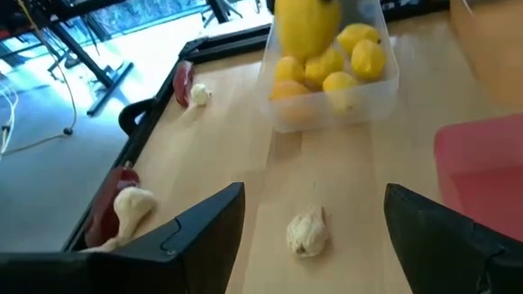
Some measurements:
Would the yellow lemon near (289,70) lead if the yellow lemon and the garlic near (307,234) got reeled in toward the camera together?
no
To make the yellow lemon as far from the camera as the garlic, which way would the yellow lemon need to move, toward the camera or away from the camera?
toward the camera
